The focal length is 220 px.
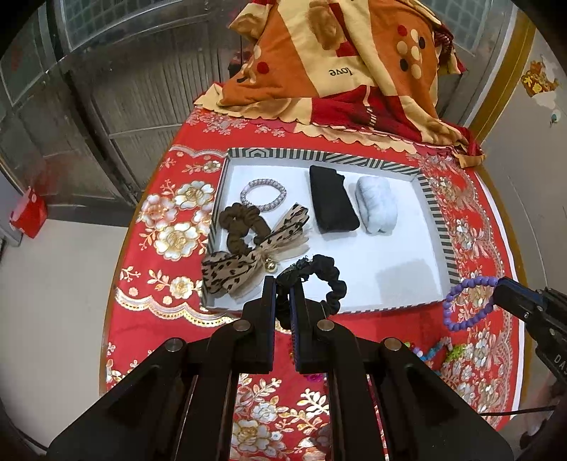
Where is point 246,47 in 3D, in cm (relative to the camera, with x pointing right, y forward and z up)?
(-10.3, 47.8, 55.4)

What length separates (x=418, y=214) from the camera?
1.036 ft

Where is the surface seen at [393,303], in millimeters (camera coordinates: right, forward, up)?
(147, 246, -92)

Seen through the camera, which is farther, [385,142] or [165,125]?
[165,125]

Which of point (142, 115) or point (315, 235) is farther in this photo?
point (142, 115)

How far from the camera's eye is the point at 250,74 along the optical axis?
1.354 feet

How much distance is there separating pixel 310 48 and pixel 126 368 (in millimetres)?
660

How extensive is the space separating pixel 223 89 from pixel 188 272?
407 mm

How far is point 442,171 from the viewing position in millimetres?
384

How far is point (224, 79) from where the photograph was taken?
580 millimetres

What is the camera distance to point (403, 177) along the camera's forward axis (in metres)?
0.341

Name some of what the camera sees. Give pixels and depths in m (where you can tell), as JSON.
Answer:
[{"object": "brown scrunchie", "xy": [241, 223], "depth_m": 0.262}, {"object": "black scrunchie", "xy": [328, 280]}, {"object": "purple bead bracelet", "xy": [466, 303]}, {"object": "leopard bow", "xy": [255, 257], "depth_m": 0.243}, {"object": "pearl bracelet", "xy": [263, 194]}]

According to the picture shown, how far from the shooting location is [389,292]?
9.97 inches

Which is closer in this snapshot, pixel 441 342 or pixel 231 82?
pixel 441 342

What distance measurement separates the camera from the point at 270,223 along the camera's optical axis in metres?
0.288

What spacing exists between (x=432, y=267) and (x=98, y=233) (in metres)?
1.728

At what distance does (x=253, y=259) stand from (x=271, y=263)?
0.076 ft

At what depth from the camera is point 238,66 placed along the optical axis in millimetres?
535
